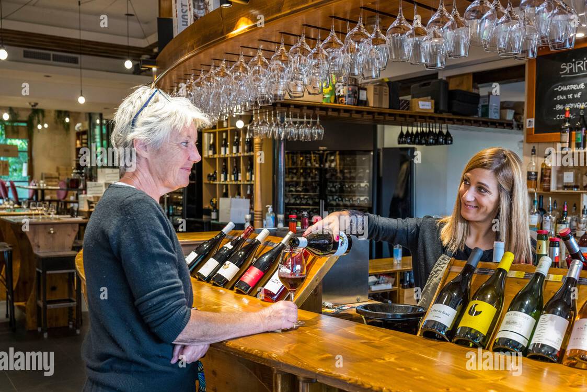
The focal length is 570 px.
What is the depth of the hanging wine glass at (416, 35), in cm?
213.1
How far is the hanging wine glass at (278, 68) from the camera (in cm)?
280.1
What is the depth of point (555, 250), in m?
1.840
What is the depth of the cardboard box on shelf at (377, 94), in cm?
684.8
